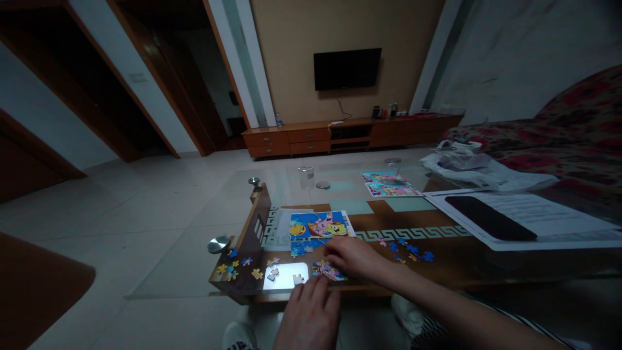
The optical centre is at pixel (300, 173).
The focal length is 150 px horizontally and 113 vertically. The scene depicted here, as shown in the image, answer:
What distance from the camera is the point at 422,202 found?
0.468 m

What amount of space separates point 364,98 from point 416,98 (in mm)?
630

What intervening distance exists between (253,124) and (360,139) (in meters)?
1.305

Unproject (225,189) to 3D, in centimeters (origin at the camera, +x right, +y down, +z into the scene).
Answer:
(-62.2, 17.9, 125.1)

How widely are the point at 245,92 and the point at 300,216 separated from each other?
1915 millimetres

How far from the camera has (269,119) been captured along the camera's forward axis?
6.151 ft

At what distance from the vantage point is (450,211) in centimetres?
42.2

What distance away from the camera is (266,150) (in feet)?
5.744

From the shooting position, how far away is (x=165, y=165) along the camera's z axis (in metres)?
1.920

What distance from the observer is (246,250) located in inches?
26.01

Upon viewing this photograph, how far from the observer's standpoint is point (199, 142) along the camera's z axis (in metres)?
2.088

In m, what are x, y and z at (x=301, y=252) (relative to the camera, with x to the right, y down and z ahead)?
(0.002, 0.238, 0.344)

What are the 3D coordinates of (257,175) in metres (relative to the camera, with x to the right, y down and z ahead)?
(-0.442, 0.032, 1.561)

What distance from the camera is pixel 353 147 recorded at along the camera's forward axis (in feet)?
5.935

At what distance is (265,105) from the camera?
175.7 centimetres
